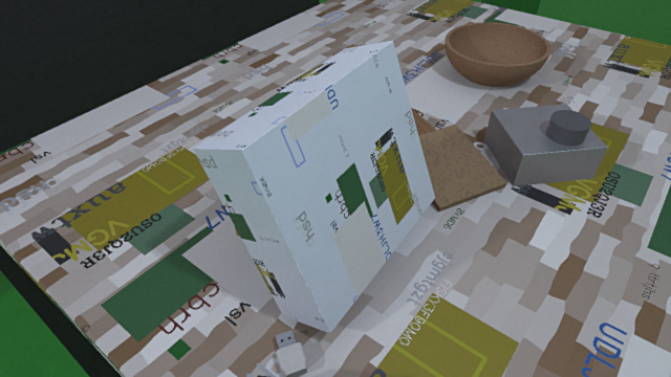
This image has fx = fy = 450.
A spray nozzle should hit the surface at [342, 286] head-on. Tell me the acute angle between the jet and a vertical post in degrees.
68°
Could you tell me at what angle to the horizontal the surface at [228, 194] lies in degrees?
90°
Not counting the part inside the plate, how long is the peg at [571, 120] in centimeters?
1.7 centimeters
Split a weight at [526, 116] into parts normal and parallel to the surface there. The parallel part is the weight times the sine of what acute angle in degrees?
0°
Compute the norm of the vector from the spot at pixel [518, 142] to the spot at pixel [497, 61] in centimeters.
24.2 centimeters
